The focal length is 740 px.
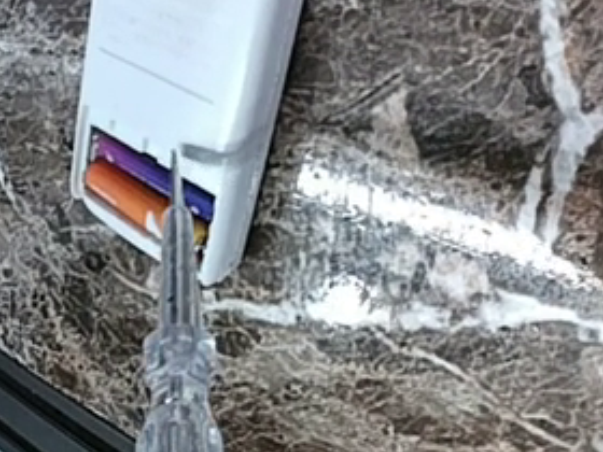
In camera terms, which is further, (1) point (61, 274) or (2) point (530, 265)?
(1) point (61, 274)

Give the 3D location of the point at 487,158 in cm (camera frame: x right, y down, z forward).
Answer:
(3.8, -1.3, 14.6)

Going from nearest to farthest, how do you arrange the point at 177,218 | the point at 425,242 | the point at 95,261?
the point at 177,218 < the point at 425,242 < the point at 95,261

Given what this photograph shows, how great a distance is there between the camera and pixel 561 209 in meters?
0.141

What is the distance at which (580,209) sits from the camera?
13.8cm

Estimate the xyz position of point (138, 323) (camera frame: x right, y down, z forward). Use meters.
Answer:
(-0.049, 0.030, 0.221)

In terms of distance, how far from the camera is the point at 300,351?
18.8 cm

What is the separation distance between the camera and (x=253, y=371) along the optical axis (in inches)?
7.84

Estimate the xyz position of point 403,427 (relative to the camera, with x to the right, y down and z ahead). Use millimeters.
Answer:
(26, 49, 176)

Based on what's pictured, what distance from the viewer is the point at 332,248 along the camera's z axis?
17.4cm

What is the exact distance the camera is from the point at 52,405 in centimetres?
26.8

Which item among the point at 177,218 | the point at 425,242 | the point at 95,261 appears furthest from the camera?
the point at 95,261

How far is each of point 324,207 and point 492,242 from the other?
0.135 ft

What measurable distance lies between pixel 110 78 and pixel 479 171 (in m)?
0.091

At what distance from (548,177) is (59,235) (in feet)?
0.517

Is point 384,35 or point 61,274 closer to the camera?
point 384,35

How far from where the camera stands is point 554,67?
133 mm

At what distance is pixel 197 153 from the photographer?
165 mm

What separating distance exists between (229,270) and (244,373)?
0.116 feet

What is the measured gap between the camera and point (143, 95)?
17.0 cm

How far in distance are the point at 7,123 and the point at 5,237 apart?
4.4 centimetres

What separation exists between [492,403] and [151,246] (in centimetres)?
9.3
